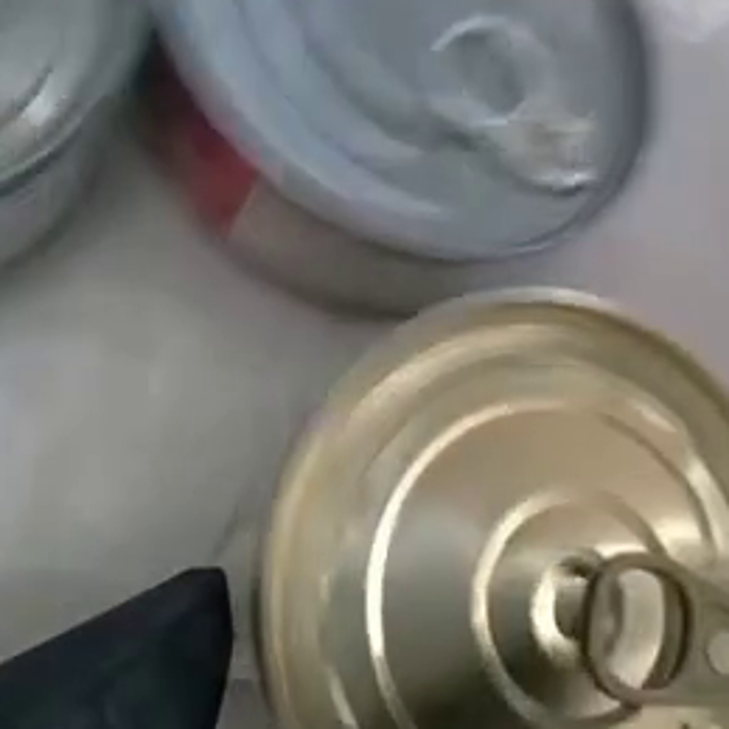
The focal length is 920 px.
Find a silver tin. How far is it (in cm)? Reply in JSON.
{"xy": [424, 91], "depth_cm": 14.2}
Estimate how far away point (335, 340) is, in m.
0.16
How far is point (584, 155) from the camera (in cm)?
15.3
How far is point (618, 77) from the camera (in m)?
0.16
